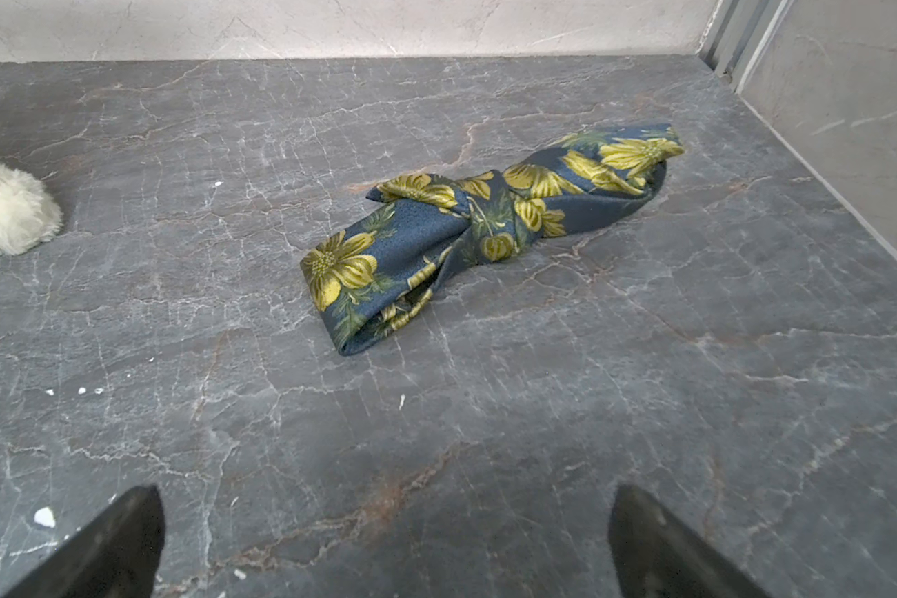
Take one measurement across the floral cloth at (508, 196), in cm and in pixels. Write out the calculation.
True span ≈ 18.9 cm
Edges: (312, 297), (653, 123)
Span in pixels = √((653 - 312)² + (297 - 123)²) = 383 px
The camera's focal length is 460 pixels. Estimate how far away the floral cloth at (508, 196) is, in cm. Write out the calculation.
Depth = focal length × true span / span in pixels = 460 × 18.9 / 383 = 22.7 cm
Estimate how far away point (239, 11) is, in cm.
40.8
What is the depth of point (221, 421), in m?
0.187
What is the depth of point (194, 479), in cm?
17.2
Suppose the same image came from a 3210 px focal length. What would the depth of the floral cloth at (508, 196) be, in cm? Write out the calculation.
Depth = focal length × true span / span in pixels = 3210 × 18.9 / 383 = 158.4 cm
